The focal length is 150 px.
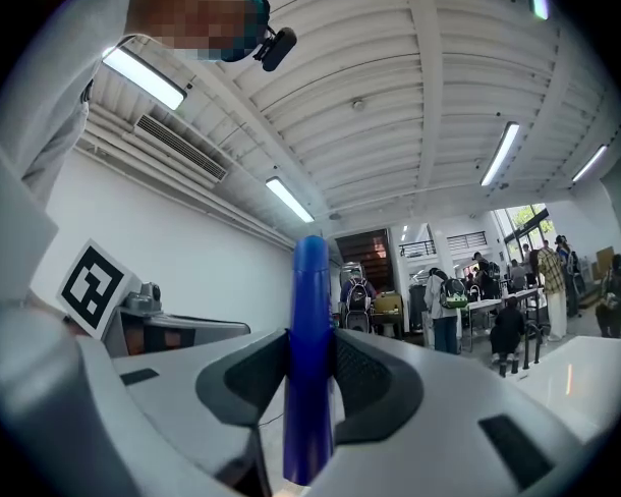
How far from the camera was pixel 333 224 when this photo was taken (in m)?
3.662

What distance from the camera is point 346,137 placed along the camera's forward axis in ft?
5.197

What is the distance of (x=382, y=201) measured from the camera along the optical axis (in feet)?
9.122

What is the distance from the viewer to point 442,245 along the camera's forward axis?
8.016 feet

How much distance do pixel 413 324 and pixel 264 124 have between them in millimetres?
4006

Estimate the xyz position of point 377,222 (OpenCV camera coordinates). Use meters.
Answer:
(1.461, -0.574, 3.193)

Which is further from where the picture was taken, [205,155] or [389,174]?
[389,174]

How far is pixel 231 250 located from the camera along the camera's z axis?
2750mm

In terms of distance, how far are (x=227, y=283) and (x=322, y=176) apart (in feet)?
8.002

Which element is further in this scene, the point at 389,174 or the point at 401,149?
the point at 389,174

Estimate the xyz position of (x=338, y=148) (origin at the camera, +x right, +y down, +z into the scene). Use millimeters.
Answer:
(351, -1264, 1725)

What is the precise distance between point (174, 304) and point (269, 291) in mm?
2058

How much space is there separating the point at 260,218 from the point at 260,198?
73.6cm

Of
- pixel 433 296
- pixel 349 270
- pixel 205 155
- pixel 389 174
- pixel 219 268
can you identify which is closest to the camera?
pixel 205 155

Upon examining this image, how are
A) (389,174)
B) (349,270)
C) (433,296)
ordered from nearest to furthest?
(433,296) → (389,174) → (349,270)

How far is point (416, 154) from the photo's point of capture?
168.2 centimetres

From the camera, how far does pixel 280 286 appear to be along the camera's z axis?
3874mm

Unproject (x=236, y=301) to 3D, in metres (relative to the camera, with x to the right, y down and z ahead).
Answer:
(-1.399, 1.009, 2.646)

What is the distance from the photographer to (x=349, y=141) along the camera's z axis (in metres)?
1.619

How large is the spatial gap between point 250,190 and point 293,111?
1.501 meters

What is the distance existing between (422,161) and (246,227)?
3247 mm

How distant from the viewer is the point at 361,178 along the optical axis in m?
2.238
